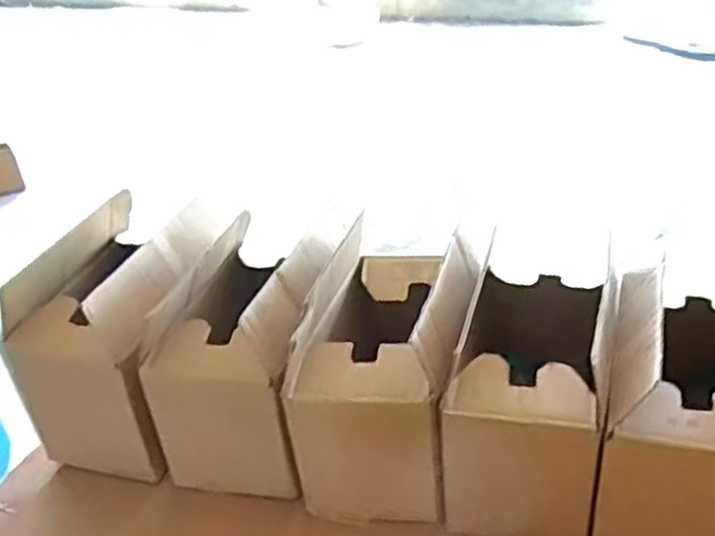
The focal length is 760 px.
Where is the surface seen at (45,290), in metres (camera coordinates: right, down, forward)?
(-0.306, 0.023, 0.756)

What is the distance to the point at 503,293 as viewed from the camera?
0.738 m

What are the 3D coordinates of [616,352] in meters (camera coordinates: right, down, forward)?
(0.224, 0.073, 0.644)

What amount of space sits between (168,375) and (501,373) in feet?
1.011

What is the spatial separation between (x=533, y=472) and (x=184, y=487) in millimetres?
352

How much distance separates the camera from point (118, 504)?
2.500ft

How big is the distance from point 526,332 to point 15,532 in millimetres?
536

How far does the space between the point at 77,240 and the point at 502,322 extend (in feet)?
1.439

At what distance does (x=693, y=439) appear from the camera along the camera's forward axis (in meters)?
0.572

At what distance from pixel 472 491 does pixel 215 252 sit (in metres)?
0.342

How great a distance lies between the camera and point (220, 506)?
754 mm

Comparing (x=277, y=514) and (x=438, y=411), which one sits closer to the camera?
(x=438, y=411)

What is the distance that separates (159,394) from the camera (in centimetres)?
71.9

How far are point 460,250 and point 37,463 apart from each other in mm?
498

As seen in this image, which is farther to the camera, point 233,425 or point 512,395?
point 233,425

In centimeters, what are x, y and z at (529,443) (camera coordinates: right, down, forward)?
(15.9, 16.2, 68.8)

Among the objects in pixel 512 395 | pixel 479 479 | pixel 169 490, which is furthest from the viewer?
pixel 169 490

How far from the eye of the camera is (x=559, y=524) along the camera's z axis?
0.675 metres

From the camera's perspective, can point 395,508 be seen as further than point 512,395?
Yes

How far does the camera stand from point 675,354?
69.4 cm

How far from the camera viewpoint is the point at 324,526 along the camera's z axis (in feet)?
2.364

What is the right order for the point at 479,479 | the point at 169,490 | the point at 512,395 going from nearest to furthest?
the point at 512,395 → the point at 479,479 → the point at 169,490

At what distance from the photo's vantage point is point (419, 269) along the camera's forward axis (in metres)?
0.789
